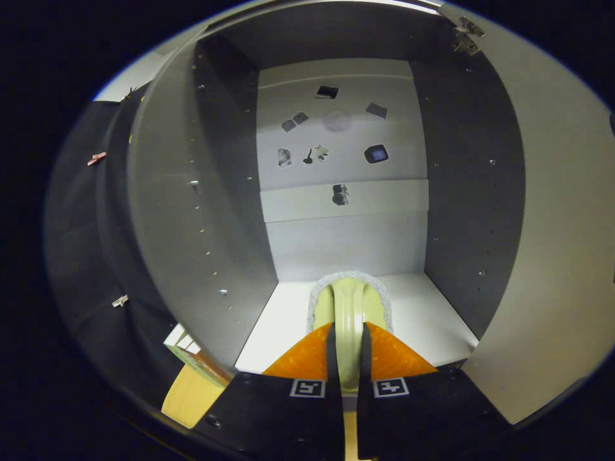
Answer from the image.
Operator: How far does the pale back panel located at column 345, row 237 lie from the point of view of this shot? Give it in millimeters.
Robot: Approx. 427 millimeters.
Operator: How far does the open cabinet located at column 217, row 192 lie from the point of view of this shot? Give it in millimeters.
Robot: Approx. 273 millimeters.
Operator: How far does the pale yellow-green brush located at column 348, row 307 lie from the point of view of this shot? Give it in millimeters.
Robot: Approx. 140 millimeters.
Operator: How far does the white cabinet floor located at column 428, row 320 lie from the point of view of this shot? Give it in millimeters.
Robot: Approx. 263 millimeters.
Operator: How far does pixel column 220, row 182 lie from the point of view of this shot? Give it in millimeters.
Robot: Approx. 282 millimeters.
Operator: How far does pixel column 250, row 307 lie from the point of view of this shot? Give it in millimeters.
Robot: Approx. 326 millimeters.
